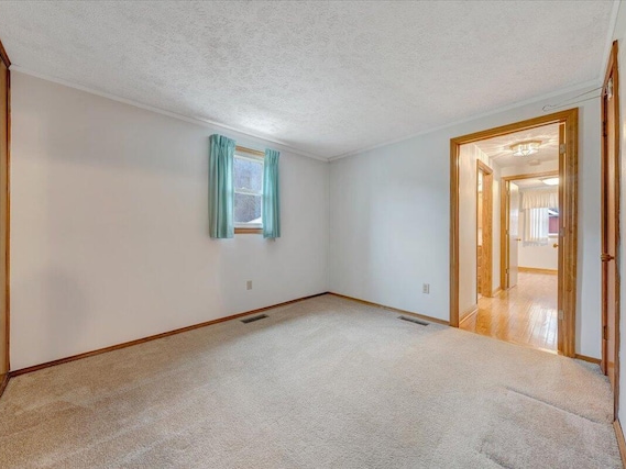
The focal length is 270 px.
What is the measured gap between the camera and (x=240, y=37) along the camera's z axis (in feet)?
5.53

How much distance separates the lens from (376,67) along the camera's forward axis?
79.6 inches

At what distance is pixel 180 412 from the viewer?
1.56 m

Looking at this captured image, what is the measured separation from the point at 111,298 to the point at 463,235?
385 cm

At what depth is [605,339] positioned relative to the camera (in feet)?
6.92

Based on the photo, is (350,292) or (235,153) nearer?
(235,153)

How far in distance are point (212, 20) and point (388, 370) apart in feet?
8.64

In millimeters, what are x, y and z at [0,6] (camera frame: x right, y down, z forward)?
(-1724, -1261, 1420)

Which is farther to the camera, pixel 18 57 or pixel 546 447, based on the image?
pixel 18 57

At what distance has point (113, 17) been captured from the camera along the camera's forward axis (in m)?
1.51

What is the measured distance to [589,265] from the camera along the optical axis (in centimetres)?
230

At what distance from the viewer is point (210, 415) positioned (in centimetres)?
154

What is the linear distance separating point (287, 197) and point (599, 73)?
10.6 feet

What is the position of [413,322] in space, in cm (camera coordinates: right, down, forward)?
(116, 103, 317)

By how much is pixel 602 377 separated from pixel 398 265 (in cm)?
197

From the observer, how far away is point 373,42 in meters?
1.75

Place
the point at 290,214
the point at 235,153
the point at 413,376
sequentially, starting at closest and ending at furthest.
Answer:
the point at 413,376 → the point at 235,153 → the point at 290,214

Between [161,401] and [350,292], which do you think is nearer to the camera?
[161,401]

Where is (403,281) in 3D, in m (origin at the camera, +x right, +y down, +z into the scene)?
(1.18, 0.62, 3.56)

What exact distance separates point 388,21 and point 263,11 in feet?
2.38

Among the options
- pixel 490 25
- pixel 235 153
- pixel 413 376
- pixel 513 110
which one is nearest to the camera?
pixel 490 25

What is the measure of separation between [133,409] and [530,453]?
2143 millimetres

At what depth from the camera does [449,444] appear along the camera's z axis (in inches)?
53.6
